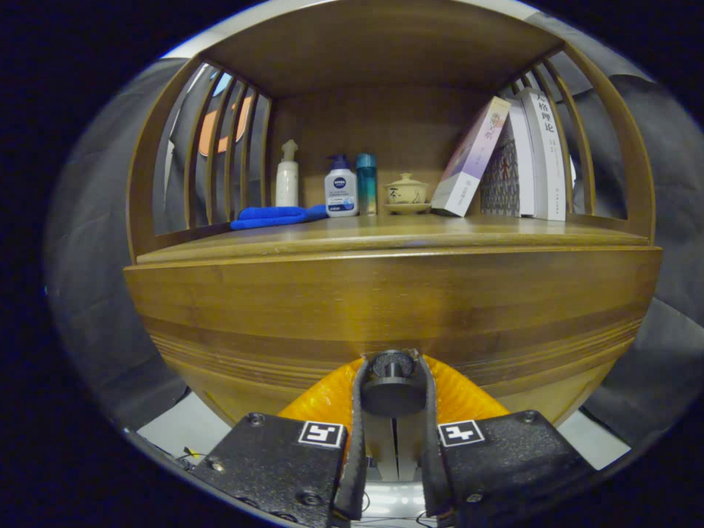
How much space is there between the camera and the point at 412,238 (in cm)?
12.2

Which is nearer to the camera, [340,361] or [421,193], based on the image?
[340,361]

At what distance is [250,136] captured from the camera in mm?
372

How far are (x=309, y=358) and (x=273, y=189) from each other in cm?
44.8

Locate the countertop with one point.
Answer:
(390, 233)

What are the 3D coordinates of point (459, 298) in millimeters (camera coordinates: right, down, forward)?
(58, 21, 117)

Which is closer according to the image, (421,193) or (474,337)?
(474,337)

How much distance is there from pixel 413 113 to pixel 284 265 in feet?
1.601

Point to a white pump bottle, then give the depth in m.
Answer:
(287, 177), 0.429 m

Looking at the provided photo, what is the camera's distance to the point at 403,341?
0.129 m

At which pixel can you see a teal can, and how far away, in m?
(365, 183), 0.431 m

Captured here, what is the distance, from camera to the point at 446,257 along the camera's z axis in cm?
11.3

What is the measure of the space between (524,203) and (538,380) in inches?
10.93

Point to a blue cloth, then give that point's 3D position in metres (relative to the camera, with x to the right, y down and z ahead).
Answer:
(273, 216), at (-0.127, -0.084, 0.352)

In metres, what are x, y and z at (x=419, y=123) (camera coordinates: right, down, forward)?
(0.125, -0.347, 0.403)

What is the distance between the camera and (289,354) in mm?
146

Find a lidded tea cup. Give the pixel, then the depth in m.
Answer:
[405,191], 0.366 m

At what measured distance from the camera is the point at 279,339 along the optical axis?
14.3 centimetres

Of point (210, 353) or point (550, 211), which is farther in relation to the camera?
point (550, 211)

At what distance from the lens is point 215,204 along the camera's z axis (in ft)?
1.055

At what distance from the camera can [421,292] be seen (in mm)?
120

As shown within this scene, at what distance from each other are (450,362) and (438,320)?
0.129 ft
